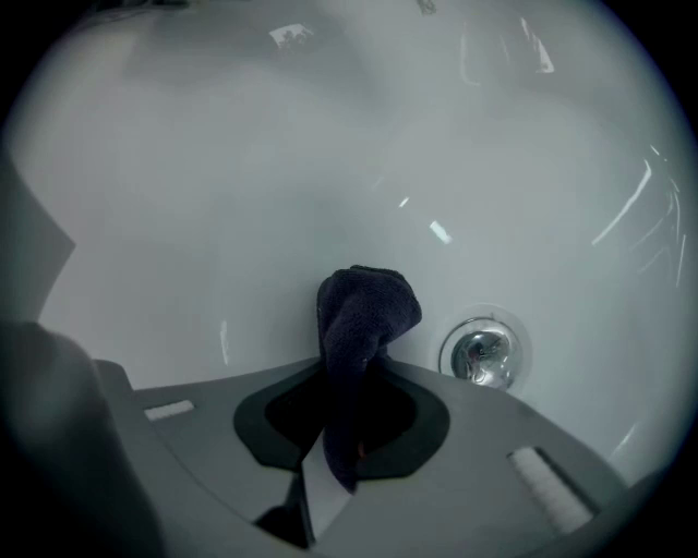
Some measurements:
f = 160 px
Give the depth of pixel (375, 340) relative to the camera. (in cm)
about 8.7 centimeters
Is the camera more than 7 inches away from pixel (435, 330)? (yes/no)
no
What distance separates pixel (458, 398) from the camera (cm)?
about 4.9 centimeters
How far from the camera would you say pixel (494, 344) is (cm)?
about 10.3 centimeters
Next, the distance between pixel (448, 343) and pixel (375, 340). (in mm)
about 81 millimeters
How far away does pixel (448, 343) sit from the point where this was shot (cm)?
about 12.2 centimeters
